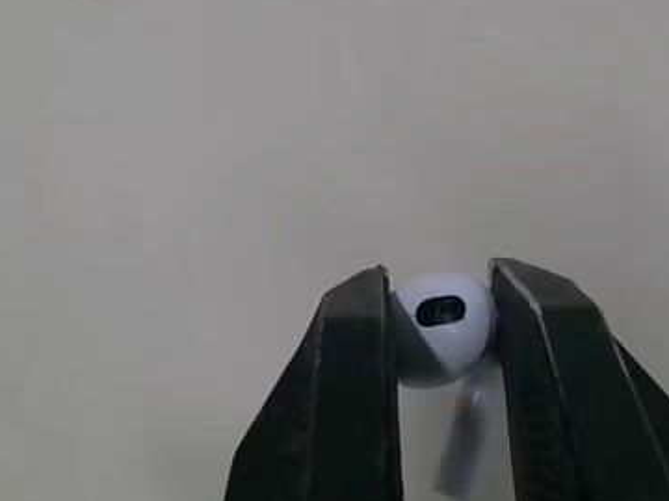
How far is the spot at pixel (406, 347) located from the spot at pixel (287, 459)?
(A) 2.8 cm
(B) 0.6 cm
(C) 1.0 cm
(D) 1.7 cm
(A) 2.8 cm
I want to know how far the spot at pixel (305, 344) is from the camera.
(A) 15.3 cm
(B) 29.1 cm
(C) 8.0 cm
(C) 8.0 cm
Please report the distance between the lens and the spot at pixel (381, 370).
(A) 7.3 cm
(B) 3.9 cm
(A) 7.3 cm
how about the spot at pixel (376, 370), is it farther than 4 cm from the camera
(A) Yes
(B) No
(A) Yes
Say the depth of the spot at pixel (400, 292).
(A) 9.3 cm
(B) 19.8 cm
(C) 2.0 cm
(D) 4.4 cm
(A) 9.3 cm
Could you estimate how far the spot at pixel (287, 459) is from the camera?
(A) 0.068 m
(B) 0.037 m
(A) 0.068 m
